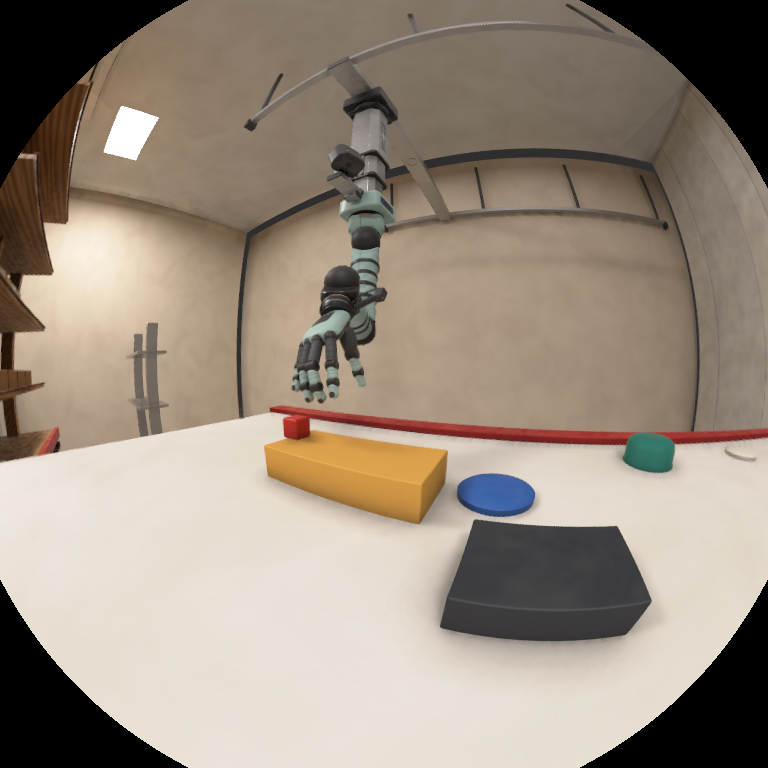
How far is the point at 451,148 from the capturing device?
5.931 ft

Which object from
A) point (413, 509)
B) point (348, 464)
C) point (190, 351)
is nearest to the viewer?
point (413, 509)

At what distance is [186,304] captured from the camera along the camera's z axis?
2.705 meters

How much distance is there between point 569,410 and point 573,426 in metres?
0.151

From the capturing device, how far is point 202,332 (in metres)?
2.994

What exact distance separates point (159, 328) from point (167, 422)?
48.10 inches

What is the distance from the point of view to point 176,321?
102.46 inches

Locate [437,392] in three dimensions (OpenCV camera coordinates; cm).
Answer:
(49.9, 7.9, 238.5)

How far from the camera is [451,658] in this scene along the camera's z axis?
0.083 metres

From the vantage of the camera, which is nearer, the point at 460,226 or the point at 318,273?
the point at 460,226

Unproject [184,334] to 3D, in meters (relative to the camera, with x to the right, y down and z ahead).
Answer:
(-2.689, -0.667, 2.737)

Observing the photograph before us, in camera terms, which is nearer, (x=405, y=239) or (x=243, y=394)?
(x=405, y=239)

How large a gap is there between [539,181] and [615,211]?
0.834 meters

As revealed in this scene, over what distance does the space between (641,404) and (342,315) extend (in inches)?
102.95

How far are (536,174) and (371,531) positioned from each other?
3.113 m

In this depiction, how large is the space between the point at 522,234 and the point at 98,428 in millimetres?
4941

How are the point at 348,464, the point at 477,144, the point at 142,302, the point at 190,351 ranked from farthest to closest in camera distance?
the point at 190,351, the point at 142,302, the point at 477,144, the point at 348,464

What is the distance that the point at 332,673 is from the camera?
2.90 inches

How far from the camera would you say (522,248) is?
1.903 metres

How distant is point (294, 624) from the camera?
0.351ft

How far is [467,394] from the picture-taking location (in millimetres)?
2259

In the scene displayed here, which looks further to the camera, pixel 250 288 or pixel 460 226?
pixel 250 288

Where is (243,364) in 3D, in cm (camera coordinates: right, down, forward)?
(-224.2, -31.1, 372.4)
